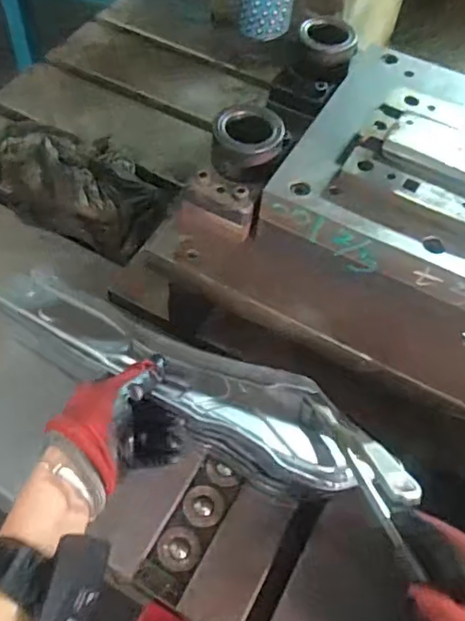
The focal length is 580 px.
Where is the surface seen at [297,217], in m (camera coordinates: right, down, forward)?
(0.062, -0.090, 0.563)

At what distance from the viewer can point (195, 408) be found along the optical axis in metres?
0.514

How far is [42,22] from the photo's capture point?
1964mm

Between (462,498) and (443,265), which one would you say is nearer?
(443,265)

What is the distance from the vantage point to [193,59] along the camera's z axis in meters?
1.034

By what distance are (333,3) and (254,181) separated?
0.523 m

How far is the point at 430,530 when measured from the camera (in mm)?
377

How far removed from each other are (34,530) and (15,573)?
31 millimetres

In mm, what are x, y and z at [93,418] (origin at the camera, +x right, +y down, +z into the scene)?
(-114, 89, 472)

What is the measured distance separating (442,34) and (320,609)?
1.470 meters

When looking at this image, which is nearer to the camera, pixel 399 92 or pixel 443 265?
pixel 443 265

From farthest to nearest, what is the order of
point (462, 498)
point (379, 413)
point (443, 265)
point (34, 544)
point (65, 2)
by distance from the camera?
point (65, 2), point (379, 413), point (462, 498), point (443, 265), point (34, 544)

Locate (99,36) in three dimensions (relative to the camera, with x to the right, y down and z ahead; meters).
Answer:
(-0.249, -0.512, 1.067)

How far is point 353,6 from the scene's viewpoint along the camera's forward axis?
0.994m

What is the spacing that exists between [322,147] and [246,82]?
0.475 meters

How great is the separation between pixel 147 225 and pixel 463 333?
436 mm

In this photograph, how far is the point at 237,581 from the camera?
586 millimetres

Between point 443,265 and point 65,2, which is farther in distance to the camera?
point 65,2

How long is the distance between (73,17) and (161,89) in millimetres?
1204

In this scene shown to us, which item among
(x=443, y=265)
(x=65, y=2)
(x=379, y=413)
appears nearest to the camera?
(x=443, y=265)

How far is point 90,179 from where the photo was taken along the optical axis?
769 mm

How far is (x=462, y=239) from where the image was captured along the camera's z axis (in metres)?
0.536

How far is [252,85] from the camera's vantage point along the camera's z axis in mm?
996
